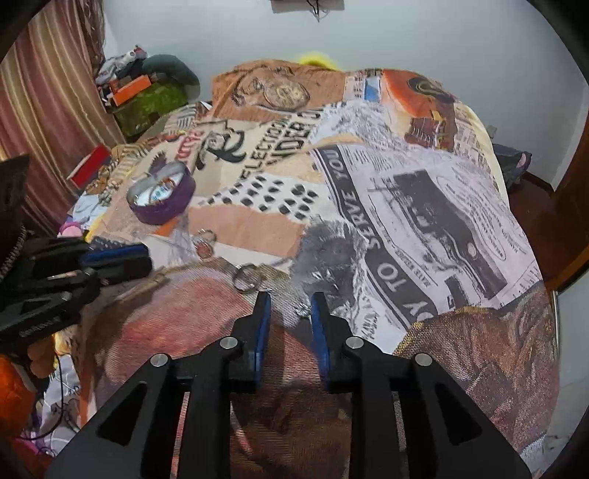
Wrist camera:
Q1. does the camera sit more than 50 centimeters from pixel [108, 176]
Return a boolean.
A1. true

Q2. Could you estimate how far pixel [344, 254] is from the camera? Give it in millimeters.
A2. 163 millimeters

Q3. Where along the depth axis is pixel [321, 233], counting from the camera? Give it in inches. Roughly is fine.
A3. 7 inches

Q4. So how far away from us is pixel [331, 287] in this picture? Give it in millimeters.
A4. 146 millimeters

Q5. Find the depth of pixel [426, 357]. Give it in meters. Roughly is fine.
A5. 0.06 meters

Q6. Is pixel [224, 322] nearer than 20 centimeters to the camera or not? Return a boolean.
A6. true

